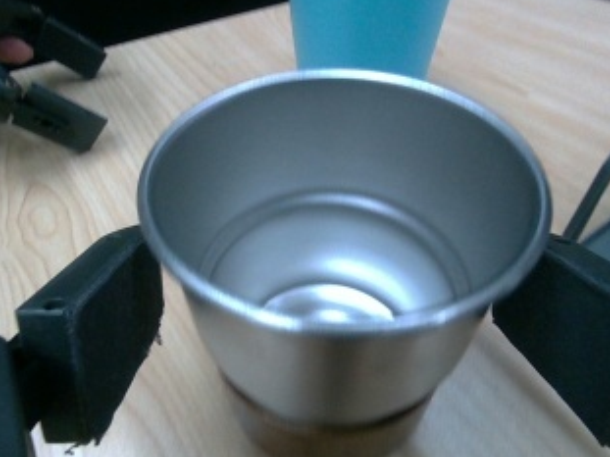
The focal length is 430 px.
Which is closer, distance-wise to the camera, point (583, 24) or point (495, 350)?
point (495, 350)

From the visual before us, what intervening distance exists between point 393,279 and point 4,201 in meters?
0.192

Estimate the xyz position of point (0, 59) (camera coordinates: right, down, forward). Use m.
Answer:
(-0.189, -0.105, 0.255)

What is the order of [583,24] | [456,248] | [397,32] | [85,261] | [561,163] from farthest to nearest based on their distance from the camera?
[583,24] → [561,163] → [397,32] → [456,248] → [85,261]

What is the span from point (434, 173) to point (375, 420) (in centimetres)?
6.3

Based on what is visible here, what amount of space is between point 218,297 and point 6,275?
0.515 ft

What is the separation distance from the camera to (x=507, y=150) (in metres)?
0.091

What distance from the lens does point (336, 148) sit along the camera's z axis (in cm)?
12.3

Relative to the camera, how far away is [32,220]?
0.194 meters

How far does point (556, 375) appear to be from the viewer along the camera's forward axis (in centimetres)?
7.8

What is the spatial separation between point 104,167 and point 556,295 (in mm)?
215

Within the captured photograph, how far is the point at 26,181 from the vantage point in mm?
216

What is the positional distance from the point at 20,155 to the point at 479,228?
0.794 feet

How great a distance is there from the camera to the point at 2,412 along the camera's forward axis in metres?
0.048

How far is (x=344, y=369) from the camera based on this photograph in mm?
68

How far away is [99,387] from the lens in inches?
2.62

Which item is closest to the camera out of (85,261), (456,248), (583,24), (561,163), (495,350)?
(85,261)

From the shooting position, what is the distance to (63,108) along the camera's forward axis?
20.6 centimetres

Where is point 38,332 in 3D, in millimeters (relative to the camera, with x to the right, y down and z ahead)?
(-38, 15, 59)

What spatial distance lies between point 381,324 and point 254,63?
0.287 metres

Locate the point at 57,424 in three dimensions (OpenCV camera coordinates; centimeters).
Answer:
(-3.8, 3.0, 6.3)

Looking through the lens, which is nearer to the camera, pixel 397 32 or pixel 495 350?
pixel 495 350

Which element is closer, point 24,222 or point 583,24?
point 24,222
